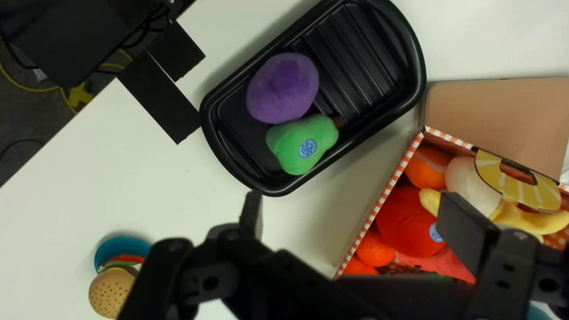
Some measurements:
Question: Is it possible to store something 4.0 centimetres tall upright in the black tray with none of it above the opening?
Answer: No

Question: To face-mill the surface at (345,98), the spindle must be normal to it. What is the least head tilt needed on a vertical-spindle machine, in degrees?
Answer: 2

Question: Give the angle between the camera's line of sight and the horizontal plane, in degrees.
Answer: 72

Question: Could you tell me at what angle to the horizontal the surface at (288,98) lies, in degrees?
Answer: 29

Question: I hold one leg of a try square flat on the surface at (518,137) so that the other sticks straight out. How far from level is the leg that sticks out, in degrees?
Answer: 88

